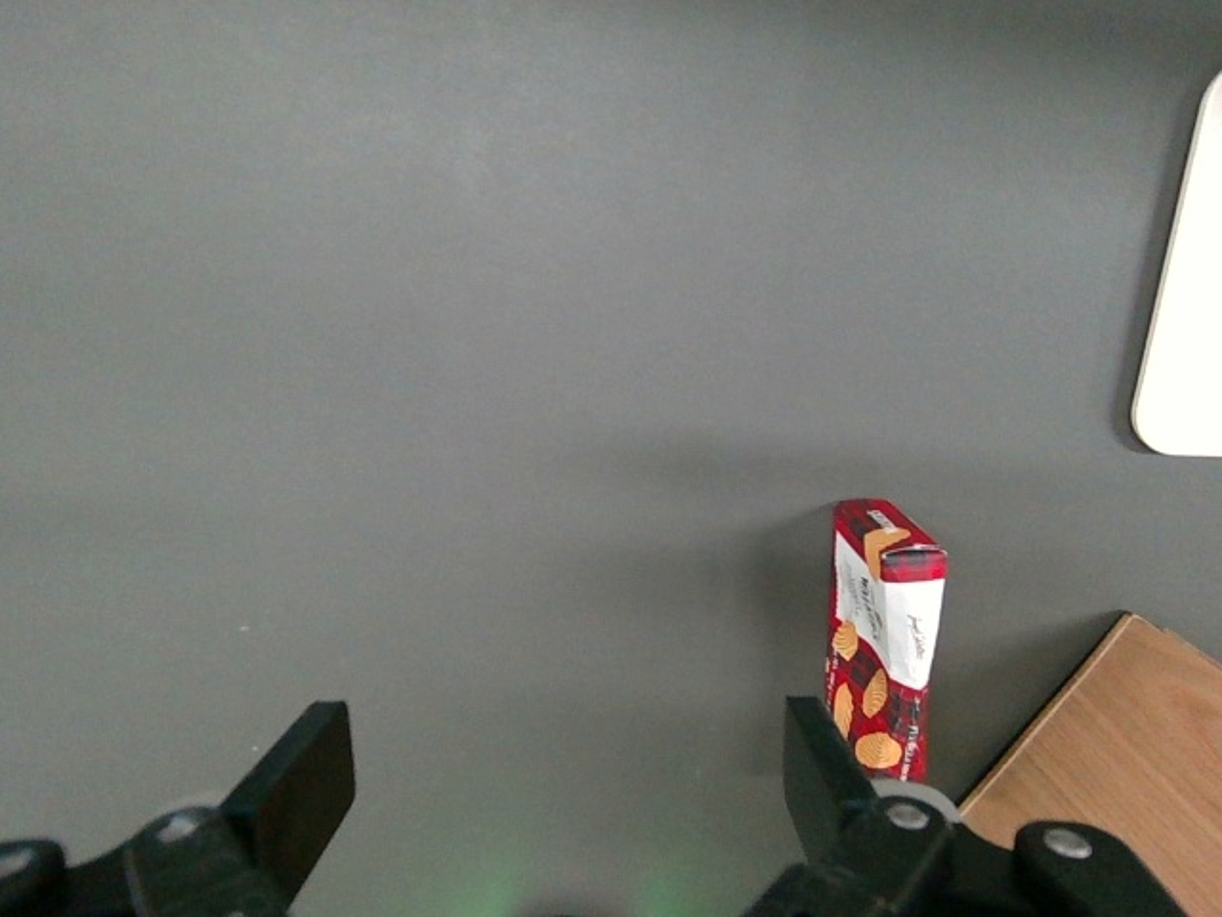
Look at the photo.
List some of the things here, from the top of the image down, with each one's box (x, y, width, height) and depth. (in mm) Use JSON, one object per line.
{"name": "red snack box", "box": [827, 499, 120, 282], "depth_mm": 463}
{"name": "brown wooden board", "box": [960, 615, 262, 300], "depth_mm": 515}

